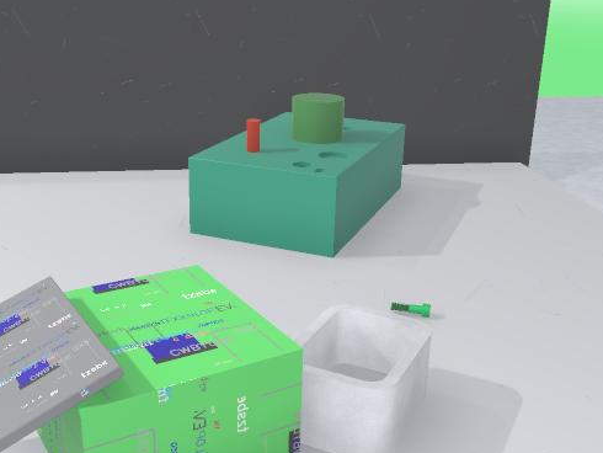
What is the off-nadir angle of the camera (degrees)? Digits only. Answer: 70
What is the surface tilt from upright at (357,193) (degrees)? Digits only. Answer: 0
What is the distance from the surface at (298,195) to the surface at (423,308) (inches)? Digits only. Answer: 6
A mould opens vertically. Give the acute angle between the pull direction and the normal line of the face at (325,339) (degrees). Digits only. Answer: 90
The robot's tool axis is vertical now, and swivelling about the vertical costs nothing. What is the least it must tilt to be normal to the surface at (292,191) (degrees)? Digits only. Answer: 90
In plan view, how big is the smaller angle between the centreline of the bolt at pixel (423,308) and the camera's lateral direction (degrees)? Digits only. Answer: 13
